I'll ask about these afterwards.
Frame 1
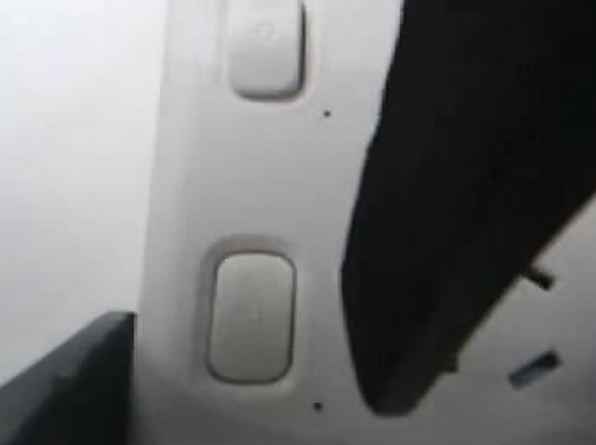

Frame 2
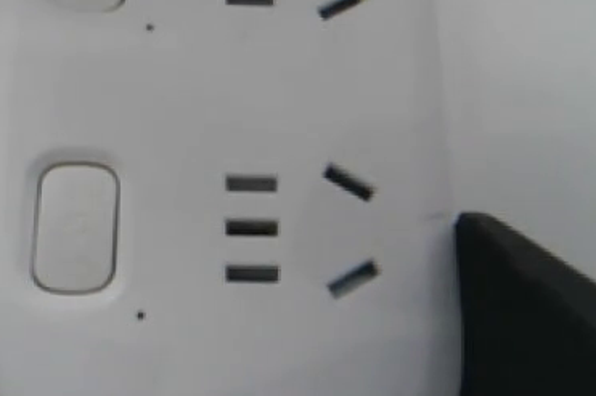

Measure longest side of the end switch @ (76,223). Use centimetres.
About 1.7 centimeters.

